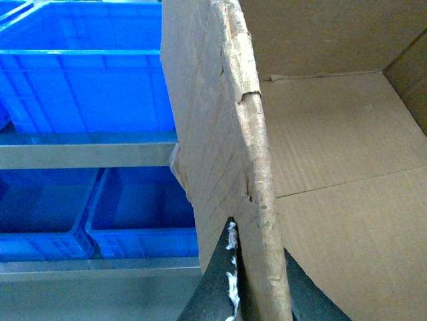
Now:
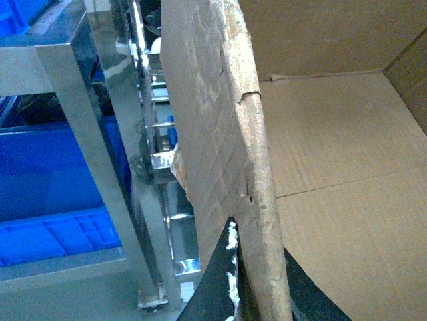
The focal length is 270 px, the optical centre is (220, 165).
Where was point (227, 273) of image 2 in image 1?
on the gripper
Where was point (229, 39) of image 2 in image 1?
moved
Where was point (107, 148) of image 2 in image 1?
hidden
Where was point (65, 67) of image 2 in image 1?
hidden
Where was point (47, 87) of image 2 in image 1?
hidden
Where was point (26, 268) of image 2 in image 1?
[159, 271]
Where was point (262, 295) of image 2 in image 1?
on the gripper
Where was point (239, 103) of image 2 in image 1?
moved
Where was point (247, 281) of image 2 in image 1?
on the gripper
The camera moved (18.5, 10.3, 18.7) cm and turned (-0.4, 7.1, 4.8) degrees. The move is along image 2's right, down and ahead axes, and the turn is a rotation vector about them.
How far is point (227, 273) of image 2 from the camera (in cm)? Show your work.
In image 1: it moves with the camera, so can't triangulate
Depth by eye ~ 6.7 cm
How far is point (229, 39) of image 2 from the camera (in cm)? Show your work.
In image 1: it moved, so can't triangulate
Depth by eye ~ 7.8 cm
